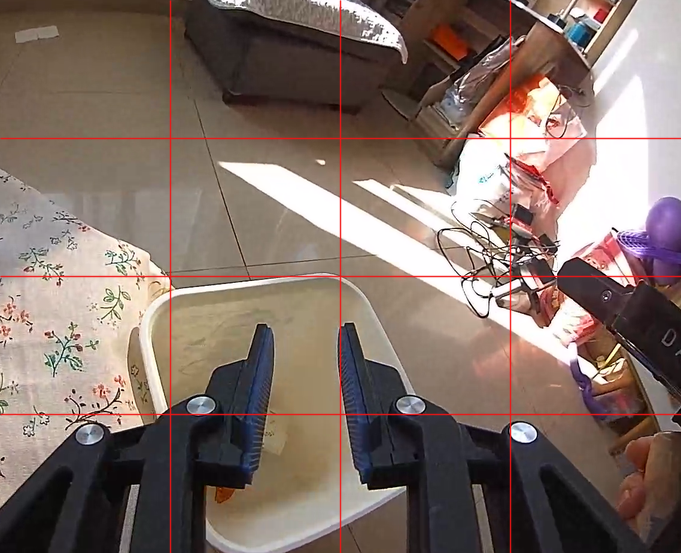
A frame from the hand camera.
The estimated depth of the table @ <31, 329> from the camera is 19.3cm.
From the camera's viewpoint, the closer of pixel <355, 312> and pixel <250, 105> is pixel <355, 312>.
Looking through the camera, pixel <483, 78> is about 106.7cm away.
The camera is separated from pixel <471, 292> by 95.1cm.
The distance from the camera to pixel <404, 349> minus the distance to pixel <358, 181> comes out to -27.2cm.
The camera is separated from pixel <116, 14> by 101.0cm.
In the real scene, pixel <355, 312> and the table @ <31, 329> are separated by 29.9cm, point to point.
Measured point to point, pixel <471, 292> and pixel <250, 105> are 82.6cm apart.
